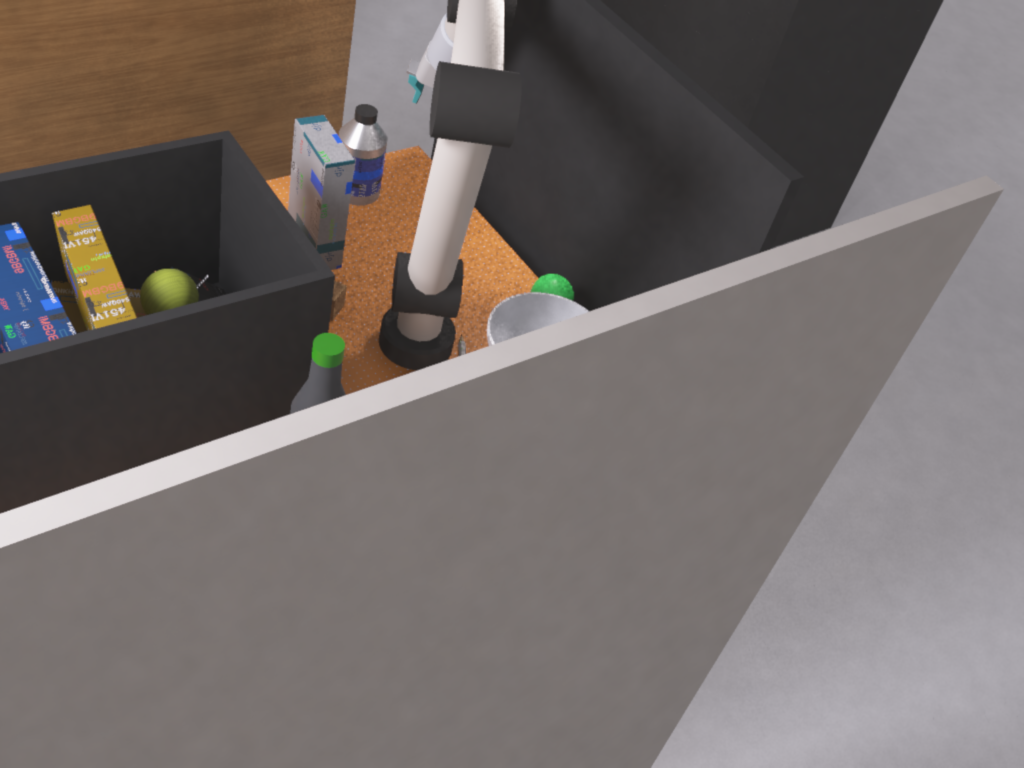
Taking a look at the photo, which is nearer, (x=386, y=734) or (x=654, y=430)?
(x=654, y=430)

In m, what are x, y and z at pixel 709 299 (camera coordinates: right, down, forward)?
(0.140, -0.060, 0.848)

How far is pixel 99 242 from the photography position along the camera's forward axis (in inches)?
48.33

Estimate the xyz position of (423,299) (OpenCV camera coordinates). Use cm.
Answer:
(-10.3, -9.8, 138.4)

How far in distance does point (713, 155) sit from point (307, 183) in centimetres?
50.2

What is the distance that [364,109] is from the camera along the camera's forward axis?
1.58 m

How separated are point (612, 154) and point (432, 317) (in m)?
0.30

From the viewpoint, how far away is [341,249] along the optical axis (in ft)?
5.02

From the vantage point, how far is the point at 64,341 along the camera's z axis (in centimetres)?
108.7

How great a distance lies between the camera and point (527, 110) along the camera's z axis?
5.203 feet

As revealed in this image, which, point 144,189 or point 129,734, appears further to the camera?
point 144,189

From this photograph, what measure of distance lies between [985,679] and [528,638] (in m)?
1.56

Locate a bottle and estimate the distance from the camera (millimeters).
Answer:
[365, 153], 1589 millimeters

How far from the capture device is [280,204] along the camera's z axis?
4.193 feet

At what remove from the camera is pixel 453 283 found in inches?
54.46

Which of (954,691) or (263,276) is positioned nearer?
(263,276)

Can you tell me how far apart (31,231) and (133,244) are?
0.12m

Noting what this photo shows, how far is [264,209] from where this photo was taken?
1293 millimetres
